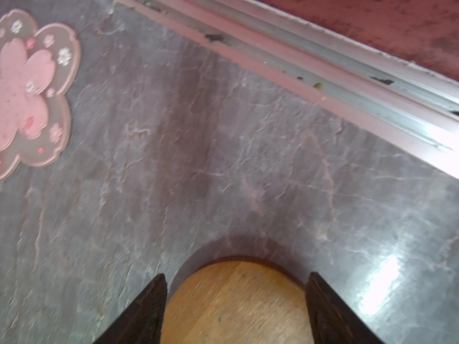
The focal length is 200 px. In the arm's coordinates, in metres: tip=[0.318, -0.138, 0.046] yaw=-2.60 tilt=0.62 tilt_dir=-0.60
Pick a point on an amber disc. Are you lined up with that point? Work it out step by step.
Amber disc: pixel (239, 307)
Going straight down, the gripper lands at: (244, 266)
Gap right in the picture ≈ -0.004 m
Gap up in the picture ≈ -0.023 m
Picture right, in the arm's axes = (cos(yaw), sin(yaw)) = (cos(-2.60), sin(-2.60)) = (-0.857, -0.516)
Picture up, in the arm's axes = (-sin(yaw), cos(yaw)) = (0.516, -0.857)
Move = gap right × picture right + gap up × picture up = -0.004 × (-0.857, -0.516) + (-0.023) × (0.516, -0.857) = (-0.008, 0.022) m
Goal = tip + move = (0.318, -0.138) + (-0.008, 0.022) = (0.310, -0.116) m
Length of the move = √((-0.008)² + 0.022²) = 0.023 m
Lined up (within 0.02 m)? 0.023 ≥ 0.02, so no
